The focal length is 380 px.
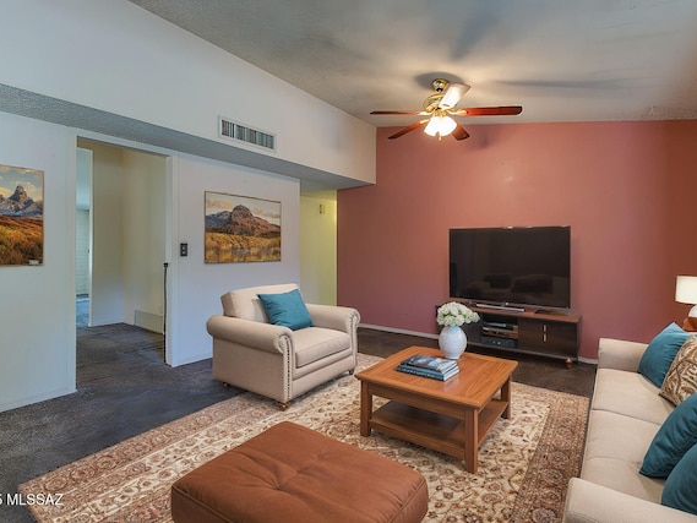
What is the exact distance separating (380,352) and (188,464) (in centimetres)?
273

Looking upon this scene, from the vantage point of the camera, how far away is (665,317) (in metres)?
3.94

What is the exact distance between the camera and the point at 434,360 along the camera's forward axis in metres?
2.54

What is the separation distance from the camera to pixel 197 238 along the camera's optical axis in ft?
13.5

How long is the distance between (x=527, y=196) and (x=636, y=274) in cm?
141

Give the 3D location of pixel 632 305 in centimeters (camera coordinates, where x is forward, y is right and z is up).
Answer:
(406, 306, -48)

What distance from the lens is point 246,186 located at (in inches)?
182

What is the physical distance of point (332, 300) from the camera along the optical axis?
7.47 m

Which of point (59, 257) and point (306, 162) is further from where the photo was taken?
point (306, 162)

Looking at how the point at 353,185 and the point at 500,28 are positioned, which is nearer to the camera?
the point at 500,28

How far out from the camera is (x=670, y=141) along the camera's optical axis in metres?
3.86

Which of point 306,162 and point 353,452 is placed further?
point 306,162

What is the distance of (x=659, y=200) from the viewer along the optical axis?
3.92m

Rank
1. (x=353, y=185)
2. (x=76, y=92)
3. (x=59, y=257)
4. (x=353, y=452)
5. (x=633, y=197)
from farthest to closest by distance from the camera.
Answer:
(x=353, y=185) → (x=633, y=197) → (x=59, y=257) → (x=76, y=92) → (x=353, y=452)

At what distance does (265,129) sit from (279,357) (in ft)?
7.76

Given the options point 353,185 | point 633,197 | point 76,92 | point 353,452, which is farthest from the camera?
point 353,185

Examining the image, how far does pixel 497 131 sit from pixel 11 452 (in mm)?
5356

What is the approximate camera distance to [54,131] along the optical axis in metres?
3.06

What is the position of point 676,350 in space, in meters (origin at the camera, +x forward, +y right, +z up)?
(2.18, 1.89, -0.52)

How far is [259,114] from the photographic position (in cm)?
382

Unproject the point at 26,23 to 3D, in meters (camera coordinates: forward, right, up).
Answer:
(2.39, -2.04, 1.50)

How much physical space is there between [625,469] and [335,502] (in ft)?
3.55

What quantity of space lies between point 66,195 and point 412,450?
3.34 m
